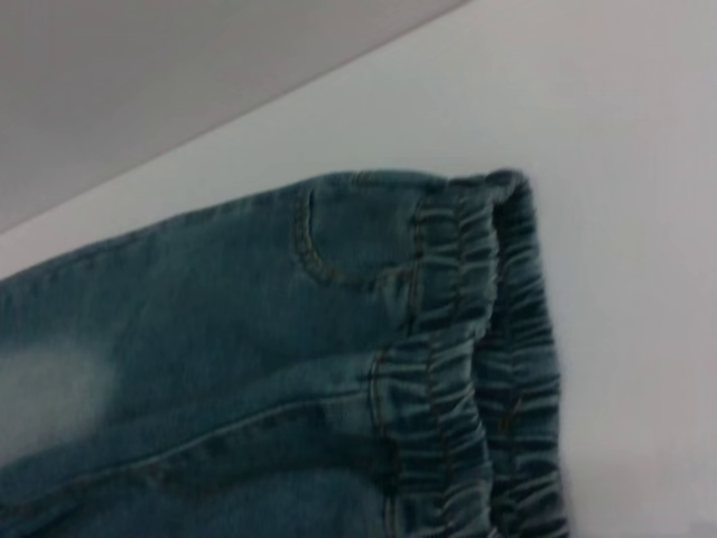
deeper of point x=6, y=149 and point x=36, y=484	point x=6, y=149
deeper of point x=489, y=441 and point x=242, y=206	point x=242, y=206
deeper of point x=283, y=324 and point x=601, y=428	point x=283, y=324
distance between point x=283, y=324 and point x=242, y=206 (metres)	0.099
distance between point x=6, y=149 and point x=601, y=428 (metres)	0.448
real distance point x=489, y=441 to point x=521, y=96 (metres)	0.190
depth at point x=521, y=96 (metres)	0.367
